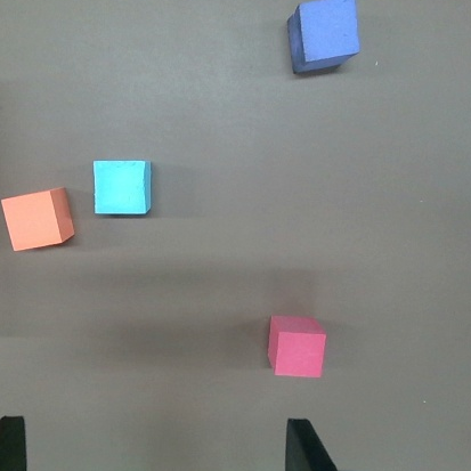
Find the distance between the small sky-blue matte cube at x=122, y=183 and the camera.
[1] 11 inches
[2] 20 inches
[2]

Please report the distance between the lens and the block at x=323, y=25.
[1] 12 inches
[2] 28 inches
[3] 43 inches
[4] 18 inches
[4]

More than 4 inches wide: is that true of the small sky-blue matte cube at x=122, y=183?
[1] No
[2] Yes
[1]

